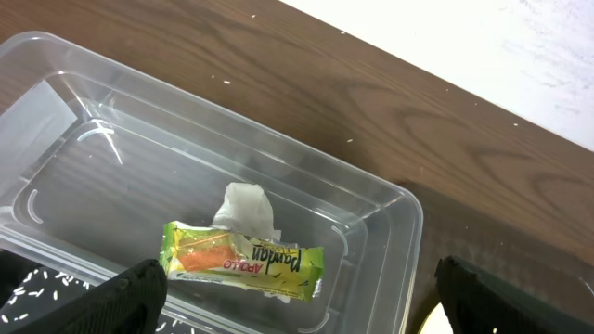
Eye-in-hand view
point (105, 14) distance from lens: 370mm.
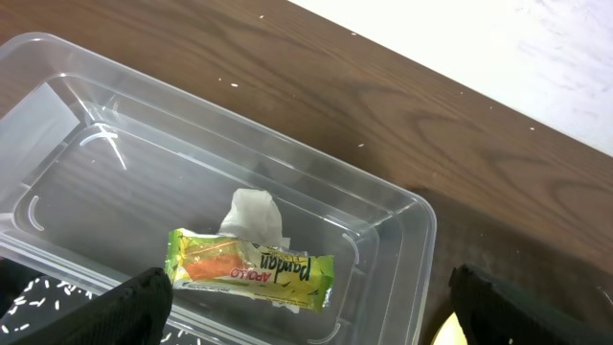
point (513, 65) distance from lens: 401mm.
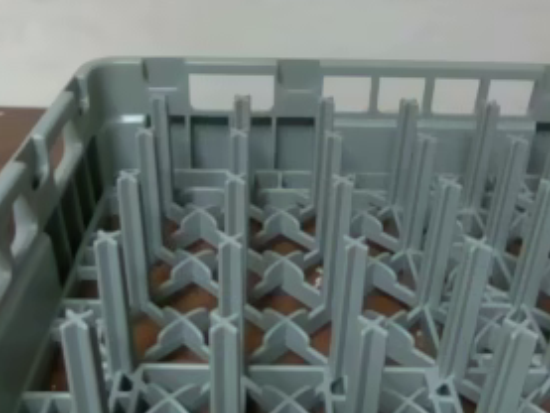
point (382, 36) distance from lens: 578mm.
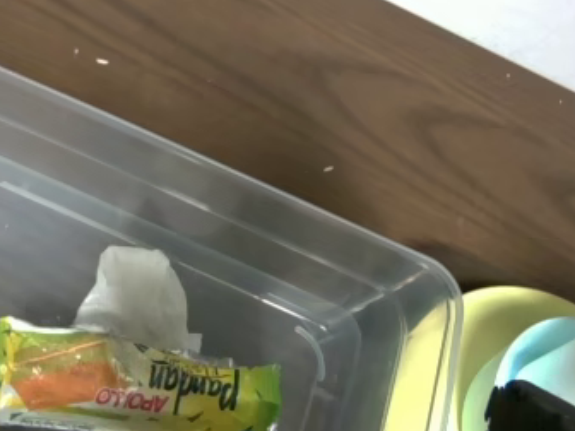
point (163, 180) distance from lens: 244mm.
